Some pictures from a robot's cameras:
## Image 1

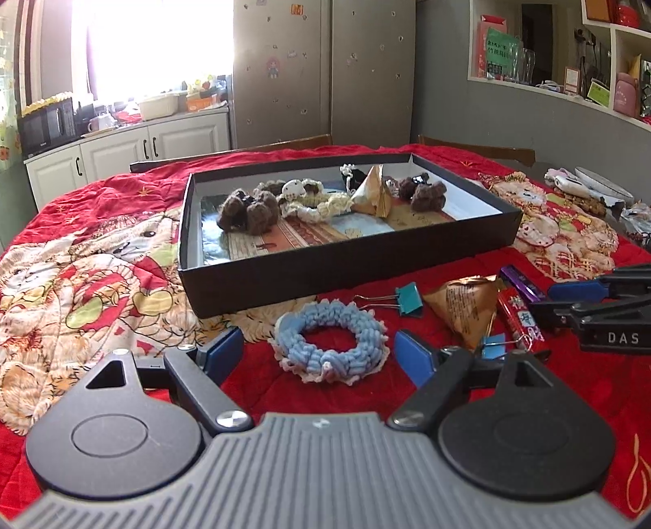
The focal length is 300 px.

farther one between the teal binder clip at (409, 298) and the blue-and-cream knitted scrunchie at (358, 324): The teal binder clip
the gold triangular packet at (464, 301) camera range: 175 mm
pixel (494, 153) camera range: 819 mm
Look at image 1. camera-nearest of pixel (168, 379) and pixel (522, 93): Pixel (168, 379)
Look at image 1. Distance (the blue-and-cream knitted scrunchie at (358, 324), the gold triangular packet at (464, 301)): 69 mm
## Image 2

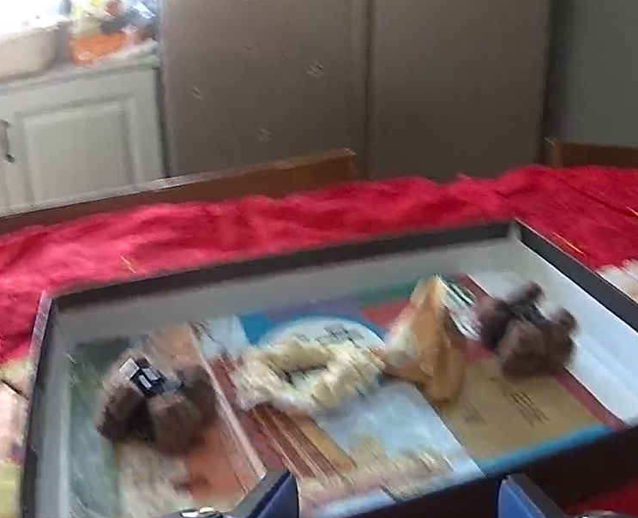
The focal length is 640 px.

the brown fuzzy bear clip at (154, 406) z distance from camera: 277 mm
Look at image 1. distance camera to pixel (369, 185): 310 mm
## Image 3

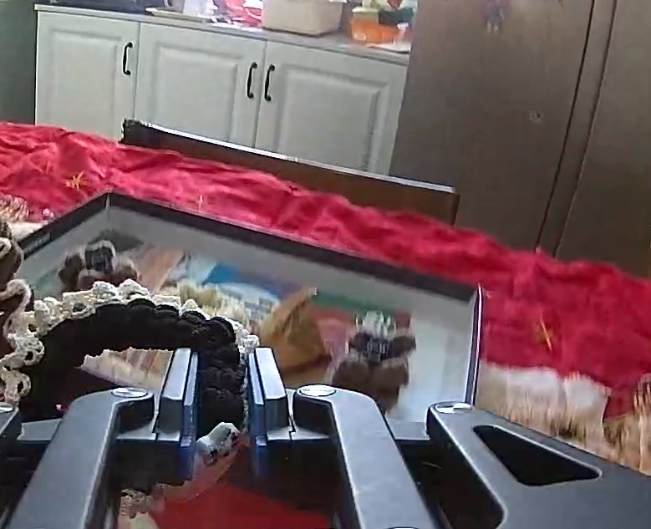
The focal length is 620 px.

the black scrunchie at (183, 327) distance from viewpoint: 149 mm
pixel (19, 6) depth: 2045 mm
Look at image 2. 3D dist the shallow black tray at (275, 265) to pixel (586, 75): 1340 mm
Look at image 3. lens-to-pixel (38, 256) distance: 434 mm
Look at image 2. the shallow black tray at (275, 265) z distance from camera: 405 mm
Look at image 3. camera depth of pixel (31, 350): 132 mm
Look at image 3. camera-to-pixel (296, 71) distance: 1825 mm
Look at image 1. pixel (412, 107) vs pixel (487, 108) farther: Pixel (412, 107)
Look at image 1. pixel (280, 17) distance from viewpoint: 1006 mm
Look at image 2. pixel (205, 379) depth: 298 mm
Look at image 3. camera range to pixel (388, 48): 1795 mm
